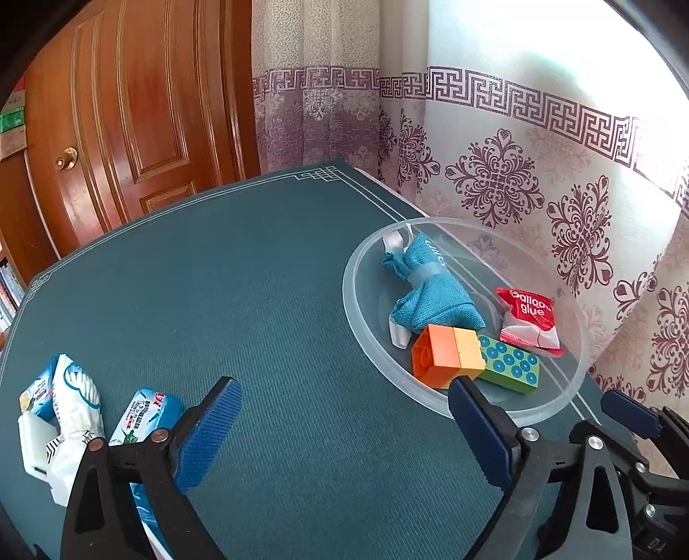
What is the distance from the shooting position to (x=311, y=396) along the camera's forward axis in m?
0.171

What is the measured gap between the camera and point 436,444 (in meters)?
0.146

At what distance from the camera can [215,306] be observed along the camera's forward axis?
22.6cm

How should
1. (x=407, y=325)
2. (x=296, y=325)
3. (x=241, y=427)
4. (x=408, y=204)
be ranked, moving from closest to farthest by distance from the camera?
(x=241, y=427), (x=407, y=325), (x=296, y=325), (x=408, y=204)

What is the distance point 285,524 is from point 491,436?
12.5cm

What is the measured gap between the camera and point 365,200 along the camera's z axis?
1.212 feet

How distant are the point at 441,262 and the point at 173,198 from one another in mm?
825

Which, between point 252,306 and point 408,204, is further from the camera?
point 408,204

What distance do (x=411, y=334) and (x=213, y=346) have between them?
6.27 inches

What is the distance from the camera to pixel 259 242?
0.967 feet

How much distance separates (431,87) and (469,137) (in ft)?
0.266

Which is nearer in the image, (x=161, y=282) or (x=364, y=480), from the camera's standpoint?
(x=364, y=480)

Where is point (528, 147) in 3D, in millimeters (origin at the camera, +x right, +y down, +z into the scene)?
(227, -194, 230)

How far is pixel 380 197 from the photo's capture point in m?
0.379

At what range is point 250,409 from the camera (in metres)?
0.162

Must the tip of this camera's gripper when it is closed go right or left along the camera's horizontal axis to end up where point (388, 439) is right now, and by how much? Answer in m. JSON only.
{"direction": "right", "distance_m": 0.026}

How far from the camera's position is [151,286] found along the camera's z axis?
0.244 meters

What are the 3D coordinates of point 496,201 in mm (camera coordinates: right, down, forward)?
(207, -140, 305)

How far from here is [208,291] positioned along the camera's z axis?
24.0 centimetres

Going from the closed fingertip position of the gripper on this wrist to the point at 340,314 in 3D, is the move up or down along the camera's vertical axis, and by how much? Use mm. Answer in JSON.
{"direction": "up", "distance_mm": 25}

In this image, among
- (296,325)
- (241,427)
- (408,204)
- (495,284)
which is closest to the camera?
(241,427)

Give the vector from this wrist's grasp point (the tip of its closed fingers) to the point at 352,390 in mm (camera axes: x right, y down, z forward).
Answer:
(4, 25, 45)

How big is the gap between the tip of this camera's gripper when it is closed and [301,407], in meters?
0.058

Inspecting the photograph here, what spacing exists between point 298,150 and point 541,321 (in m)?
0.489

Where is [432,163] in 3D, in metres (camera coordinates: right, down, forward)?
(0.115, -0.185, 0.304)

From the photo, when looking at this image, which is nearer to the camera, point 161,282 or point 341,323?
point 341,323

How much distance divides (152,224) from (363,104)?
0.438m
